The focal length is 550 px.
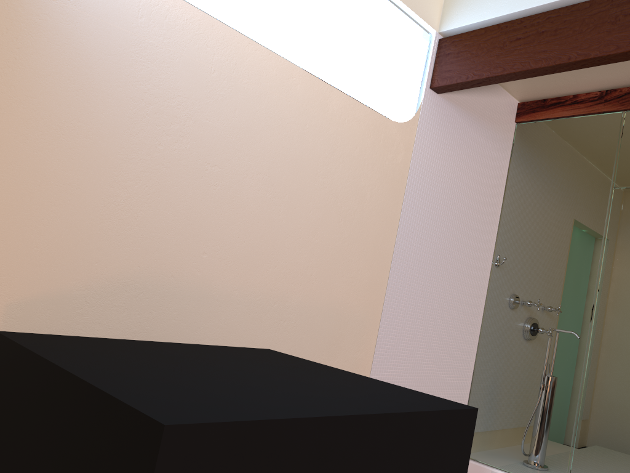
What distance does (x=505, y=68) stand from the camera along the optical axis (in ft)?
8.88

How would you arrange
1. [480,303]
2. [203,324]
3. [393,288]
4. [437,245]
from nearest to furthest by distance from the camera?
[203,324] → [393,288] → [437,245] → [480,303]

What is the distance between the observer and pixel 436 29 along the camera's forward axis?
9.98 feet

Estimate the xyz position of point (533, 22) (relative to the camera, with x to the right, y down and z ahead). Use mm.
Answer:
(1068, -1150, 2662)

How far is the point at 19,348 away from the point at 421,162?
7.57 feet

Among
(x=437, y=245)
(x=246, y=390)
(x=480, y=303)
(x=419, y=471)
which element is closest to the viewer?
(x=246, y=390)

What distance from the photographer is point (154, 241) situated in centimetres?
191

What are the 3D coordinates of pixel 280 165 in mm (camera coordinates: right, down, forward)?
(-146, -390, 2292)

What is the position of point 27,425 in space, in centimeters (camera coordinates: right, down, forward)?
(-56, 32, 106)

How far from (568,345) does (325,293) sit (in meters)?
1.62

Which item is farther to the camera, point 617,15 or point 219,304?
point 617,15

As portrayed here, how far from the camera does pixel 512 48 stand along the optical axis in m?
2.71

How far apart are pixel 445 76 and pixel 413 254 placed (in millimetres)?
974

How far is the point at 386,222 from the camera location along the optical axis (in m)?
2.82

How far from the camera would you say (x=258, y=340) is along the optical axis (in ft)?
7.49

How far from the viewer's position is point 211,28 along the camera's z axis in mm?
2039

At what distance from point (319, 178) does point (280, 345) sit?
76 centimetres

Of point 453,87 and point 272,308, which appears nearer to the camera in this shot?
point 272,308

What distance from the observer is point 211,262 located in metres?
2.08

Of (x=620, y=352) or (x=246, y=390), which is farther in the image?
(x=620, y=352)

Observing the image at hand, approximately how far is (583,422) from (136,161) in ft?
9.02

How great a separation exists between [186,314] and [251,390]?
1.00 metres

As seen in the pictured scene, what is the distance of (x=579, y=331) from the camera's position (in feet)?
10.4
